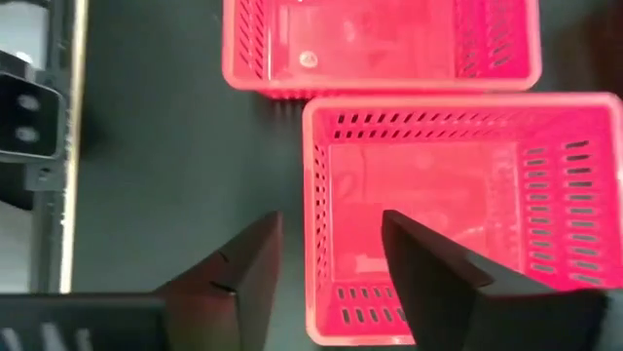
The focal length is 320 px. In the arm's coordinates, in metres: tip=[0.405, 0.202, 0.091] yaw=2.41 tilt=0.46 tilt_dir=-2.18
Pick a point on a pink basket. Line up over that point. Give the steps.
Pink basket: at (458, 211)
Going straight down, the gripper lands at: (335, 218)
Gap right in the picture ≈ 0.077 m
Gap up in the picture ≈ 0.004 m
Picture right, in the arm's axes = (cos(yaw), sin(yaw)) = (cos(2.41), sin(2.41)) = (-0.744, 0.668)
Picture up, in the arm's axes = (-sin(yaw), cos(yaw)) = (-0.668, -0.744)
Move = gap right · picture right + gap up · picture up = 0.077 · (-0.744, 0.668) + 0.004 · (-0.668, -0.744) = (-0.060, 0.048) m
Target = tip + move = (0.405, 0.202) + (-0.060, 0.048) = (0.345, 0.250) m
Length of the move = √((-0.060)² + 0.048²) = 0.077 m
Lined up to begin with (within 0.02 m)? 0.077 ≥ 0.02, so no
